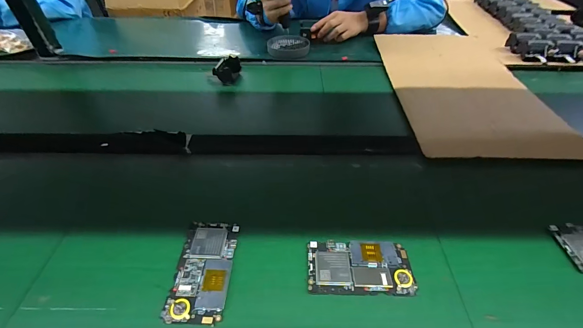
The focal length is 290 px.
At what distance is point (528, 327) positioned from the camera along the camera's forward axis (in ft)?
1.016

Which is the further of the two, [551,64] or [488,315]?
[551,64]

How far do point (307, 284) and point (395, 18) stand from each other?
0.834 m

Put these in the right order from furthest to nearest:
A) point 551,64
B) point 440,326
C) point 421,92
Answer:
point 551,64 → point 421,92 → point 440,326

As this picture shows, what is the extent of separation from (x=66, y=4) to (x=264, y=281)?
1217mm

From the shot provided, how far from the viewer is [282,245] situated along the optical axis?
37.9 cm

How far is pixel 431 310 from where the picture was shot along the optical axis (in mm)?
320

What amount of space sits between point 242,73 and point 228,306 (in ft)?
1.796

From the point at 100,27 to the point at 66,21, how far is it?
0.372 feet

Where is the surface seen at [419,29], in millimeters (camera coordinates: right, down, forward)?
(406, -426, 924)

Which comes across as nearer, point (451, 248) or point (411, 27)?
point (451, 248)

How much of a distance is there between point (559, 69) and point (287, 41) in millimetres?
685

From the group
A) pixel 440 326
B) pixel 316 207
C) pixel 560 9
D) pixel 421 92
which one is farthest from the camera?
pixel 560 9

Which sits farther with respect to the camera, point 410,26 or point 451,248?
point 410,26

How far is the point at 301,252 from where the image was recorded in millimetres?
369

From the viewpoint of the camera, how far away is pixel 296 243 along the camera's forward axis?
14.96 inches

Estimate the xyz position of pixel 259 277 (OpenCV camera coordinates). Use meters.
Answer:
(-0.039, 0.135, 0.347)

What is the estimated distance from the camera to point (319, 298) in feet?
1.076

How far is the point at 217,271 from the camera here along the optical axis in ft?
1.146

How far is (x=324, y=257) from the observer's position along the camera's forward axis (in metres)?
0.360

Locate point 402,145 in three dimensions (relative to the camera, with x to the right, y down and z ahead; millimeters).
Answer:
(204, -35, 532)

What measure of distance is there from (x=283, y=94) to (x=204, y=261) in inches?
18.26

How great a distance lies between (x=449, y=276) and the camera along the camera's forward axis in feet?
1.145
